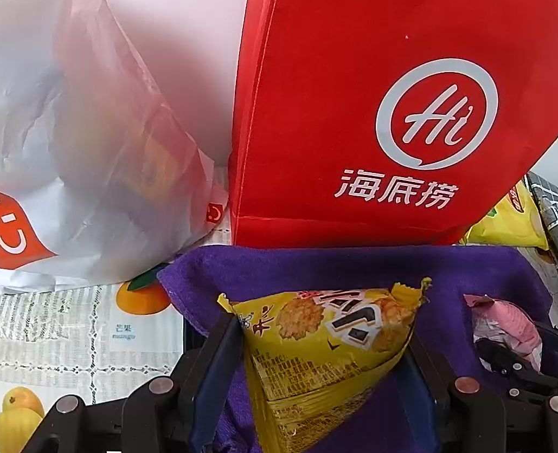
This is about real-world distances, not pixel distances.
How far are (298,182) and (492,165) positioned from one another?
0.145 meters

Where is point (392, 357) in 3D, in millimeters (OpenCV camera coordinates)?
(33, 38, 87)

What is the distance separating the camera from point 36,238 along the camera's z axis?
14.5 centimetres

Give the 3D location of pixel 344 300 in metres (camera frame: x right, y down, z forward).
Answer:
(0.020, 0.023, 0.101)

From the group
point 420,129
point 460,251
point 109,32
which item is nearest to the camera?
point 109,32

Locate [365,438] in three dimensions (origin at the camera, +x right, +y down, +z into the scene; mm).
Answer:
(56, 146, 191)

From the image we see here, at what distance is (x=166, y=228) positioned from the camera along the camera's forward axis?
0.707ft

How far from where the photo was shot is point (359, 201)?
23.1 cm

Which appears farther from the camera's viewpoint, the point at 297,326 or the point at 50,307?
the point at 50,307

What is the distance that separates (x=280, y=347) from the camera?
9.6 centimetres

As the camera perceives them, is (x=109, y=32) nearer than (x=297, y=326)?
No

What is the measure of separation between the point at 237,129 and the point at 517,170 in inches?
8.42

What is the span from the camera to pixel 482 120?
0.174m

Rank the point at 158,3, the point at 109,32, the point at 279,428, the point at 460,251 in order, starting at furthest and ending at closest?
the point at 460,251
the point at 158,3
the point at 109,32
the point at 279,428

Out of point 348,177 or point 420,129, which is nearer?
point 420,129

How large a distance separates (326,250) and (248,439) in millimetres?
145

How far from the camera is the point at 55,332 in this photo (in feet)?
0.651

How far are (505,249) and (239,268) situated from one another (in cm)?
26.6

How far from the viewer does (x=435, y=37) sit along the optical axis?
5.20 inches

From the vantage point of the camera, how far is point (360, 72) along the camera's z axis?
150 mm

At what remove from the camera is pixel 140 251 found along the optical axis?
0.205m

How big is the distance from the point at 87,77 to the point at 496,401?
184 millimetres

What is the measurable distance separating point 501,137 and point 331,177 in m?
0.124
